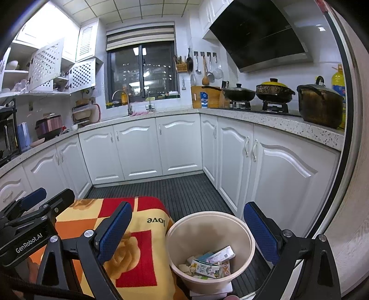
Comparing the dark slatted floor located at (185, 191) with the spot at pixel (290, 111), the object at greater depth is the dark slatted floor located at (185, 191).
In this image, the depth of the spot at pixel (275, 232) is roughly 2.8 inches.
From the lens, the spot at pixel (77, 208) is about 15.7 inches away.
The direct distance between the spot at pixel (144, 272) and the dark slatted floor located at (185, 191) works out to 45.7 inches.
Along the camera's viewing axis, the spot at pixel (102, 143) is 52.4 inches out.
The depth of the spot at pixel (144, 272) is 8.6 inches.
